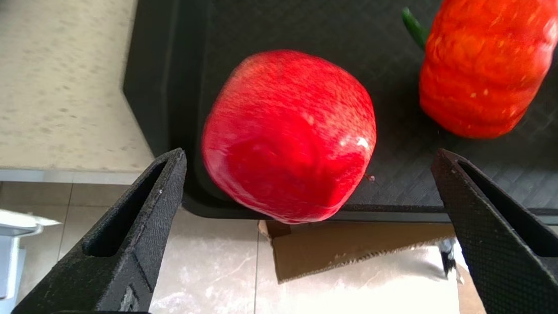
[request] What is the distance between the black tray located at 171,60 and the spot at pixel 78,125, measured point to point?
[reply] 7.7 cm
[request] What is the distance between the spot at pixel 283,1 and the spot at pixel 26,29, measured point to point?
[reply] 17.6 cm
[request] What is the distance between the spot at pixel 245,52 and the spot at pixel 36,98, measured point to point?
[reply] 13.8 cm
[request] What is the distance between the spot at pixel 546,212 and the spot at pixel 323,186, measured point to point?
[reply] 15.2 cm
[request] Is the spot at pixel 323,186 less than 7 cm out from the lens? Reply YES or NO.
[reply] NO
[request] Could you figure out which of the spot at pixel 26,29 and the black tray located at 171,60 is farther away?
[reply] the spot at pixel 26,29
